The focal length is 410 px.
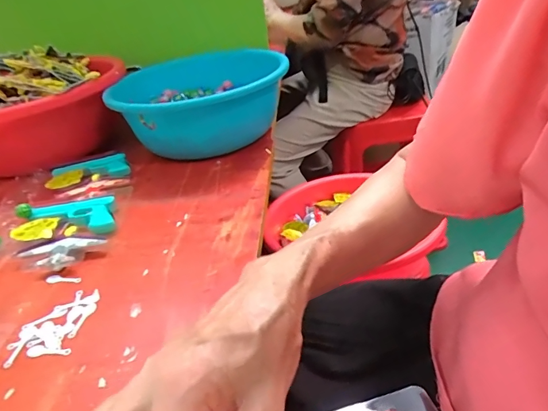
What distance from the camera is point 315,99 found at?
1.124 m

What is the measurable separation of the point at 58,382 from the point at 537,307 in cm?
33.3

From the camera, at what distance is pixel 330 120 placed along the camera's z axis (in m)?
1.119

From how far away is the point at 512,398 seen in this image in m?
0.269

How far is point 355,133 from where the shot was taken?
1194 mm

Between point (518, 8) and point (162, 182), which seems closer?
point (518, 8)

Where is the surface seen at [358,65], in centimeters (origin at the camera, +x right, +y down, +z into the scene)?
(22.8, -37.7, 110.3)

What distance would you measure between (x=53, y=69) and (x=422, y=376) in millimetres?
702

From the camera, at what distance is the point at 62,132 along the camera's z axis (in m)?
0.634

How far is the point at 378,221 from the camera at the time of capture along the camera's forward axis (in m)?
0.329

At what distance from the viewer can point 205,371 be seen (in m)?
0.190

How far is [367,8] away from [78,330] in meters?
0.986

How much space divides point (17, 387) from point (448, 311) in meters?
0.369

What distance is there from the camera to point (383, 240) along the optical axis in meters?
0.337

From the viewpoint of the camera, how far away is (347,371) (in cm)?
42.7

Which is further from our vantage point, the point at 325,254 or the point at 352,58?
the point at 352,58

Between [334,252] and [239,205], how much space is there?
0.223 m

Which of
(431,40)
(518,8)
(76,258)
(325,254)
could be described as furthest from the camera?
(431,40)

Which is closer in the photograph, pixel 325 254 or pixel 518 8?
pixel 518 8

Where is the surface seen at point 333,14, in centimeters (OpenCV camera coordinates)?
(14.2, -45.5, 97.5)

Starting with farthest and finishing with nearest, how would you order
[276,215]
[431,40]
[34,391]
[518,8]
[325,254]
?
1. [431,40]
2. [276,215]
3. [34,391]
4. [325,254]
5. [518,8]

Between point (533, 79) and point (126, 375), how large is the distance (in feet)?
1.106

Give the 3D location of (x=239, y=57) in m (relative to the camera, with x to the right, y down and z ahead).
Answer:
(-0.065, -0.281, 0.777)
